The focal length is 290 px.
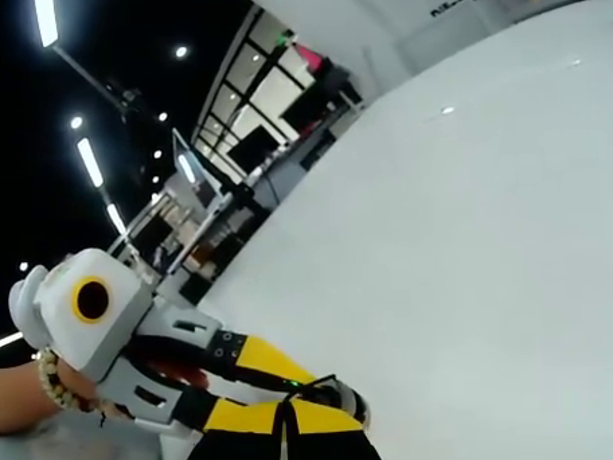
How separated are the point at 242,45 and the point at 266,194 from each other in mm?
2293

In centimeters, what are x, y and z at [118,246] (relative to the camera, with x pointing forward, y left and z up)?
(427.1, 333.5, -22.8)

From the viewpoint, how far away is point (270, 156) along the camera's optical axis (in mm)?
2703

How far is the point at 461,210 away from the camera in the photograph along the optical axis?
0.640 feet

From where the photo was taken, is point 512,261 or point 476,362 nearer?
point 476,362

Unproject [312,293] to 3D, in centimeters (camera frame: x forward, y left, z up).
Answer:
(26.8, -0.6, -6.1)

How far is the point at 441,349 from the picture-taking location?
124mm

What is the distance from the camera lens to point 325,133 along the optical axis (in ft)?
7.256

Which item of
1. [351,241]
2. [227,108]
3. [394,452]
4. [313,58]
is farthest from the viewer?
[227,108]

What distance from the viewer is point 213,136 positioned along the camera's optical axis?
4.573 m

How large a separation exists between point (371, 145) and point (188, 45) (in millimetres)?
3217

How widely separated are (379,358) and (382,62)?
216.7cm

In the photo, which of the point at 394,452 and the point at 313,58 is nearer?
the point at 394,452

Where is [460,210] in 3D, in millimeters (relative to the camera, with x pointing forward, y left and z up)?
(197, -119, 17)

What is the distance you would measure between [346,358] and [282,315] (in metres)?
0.118

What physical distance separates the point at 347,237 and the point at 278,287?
0.103 meters

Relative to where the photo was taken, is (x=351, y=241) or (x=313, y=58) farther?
(x=313, y=58)

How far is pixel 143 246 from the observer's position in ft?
10.478

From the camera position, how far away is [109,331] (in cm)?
12.3

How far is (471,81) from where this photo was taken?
409 mm

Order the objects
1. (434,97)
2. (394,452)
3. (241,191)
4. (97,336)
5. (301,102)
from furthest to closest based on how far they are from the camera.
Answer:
(301,102), (241,191), (434,97), (97,336), (394,452)

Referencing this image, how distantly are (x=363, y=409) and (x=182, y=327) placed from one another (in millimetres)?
121

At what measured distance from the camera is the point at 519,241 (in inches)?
5.19
